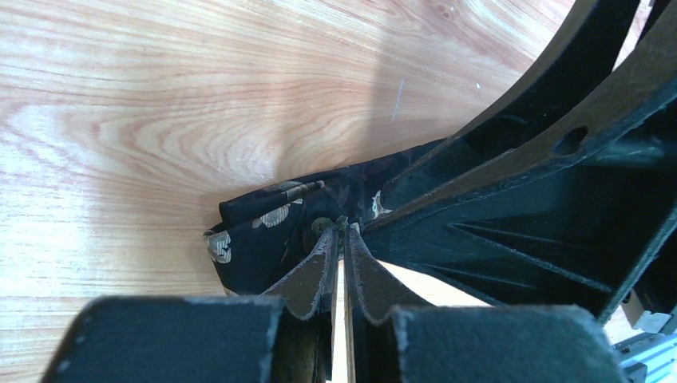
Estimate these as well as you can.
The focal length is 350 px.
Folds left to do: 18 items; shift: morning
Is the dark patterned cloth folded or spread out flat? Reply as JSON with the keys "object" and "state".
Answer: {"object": "dark patterned cloth", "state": "folded"}
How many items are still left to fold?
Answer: 18 items
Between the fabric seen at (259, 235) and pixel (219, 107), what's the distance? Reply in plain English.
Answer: Close to 5.6 centimeters.
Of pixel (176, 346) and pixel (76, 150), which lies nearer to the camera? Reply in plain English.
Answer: Pixel (176, 346), it seems.
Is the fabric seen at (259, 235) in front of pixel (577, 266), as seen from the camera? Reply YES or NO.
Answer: NO.
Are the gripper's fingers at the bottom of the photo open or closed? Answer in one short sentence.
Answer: The gripper is closed or very nearly closed.
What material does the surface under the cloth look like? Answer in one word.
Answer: Wood
